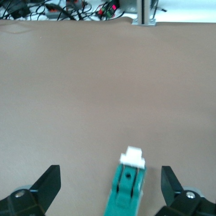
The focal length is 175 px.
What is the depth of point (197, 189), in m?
0.279
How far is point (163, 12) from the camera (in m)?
0.660
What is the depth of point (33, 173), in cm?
32.0
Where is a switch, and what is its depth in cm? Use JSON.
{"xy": [128, 186], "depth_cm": 24.8}
